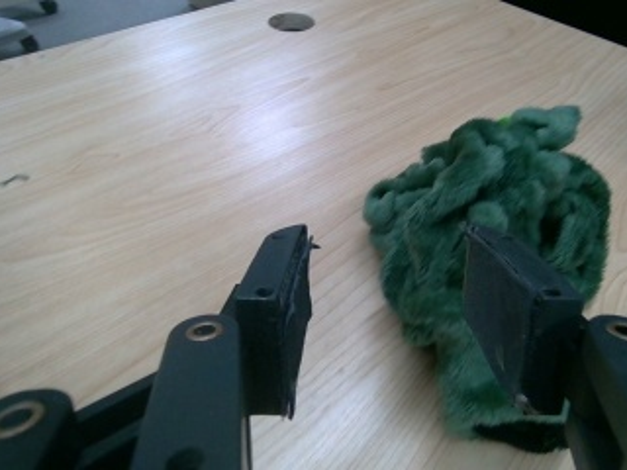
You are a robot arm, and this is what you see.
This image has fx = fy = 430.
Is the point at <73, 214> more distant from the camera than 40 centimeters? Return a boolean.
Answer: False
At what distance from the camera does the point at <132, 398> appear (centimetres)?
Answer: 6.6 centimeters
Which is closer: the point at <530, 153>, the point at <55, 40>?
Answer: The point at <530, 153>
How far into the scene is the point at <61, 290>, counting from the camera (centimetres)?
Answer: 22.8 centimeters
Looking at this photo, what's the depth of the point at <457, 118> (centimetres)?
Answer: 33.4 centimeters
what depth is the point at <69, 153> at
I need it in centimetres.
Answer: 30.3 centimeters
